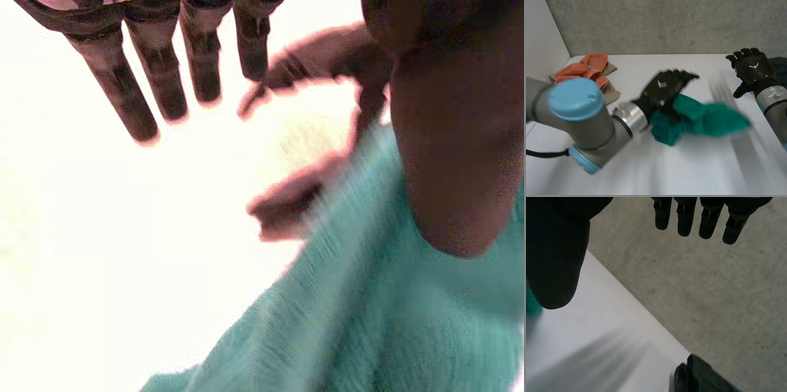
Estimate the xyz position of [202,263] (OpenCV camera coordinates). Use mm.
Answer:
(-139, 149, 741)

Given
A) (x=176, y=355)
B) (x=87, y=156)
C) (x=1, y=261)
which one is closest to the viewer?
(x=176, y=355)

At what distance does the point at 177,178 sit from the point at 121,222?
15.1cm

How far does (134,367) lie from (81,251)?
30.7 centimetres

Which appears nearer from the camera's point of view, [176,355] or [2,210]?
[176,355]

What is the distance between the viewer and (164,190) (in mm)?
734

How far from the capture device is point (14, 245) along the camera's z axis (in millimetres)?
535

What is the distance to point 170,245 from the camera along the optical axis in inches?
29.10

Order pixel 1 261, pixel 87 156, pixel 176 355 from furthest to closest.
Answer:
pixel 87 156, pixel 1 261, pixel 176 355

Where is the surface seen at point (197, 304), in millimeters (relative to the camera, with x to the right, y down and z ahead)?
(-110, 177, 534)

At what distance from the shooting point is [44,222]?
573 mm

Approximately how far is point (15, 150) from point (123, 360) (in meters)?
0.410

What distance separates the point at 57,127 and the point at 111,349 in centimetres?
42.1

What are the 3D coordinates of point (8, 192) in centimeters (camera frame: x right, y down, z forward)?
(-43.1, -1.1, 53.9)

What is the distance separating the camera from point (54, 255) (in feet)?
1.895

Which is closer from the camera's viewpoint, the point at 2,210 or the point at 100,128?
the point at 2,210

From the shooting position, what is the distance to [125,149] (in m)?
0.706

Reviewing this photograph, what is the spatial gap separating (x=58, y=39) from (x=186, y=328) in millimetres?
612

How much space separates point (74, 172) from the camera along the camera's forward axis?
0.621 m

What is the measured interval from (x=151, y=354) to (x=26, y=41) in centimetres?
60.3

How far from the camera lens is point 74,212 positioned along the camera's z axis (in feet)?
2.007

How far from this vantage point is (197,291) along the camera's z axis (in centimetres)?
59.7
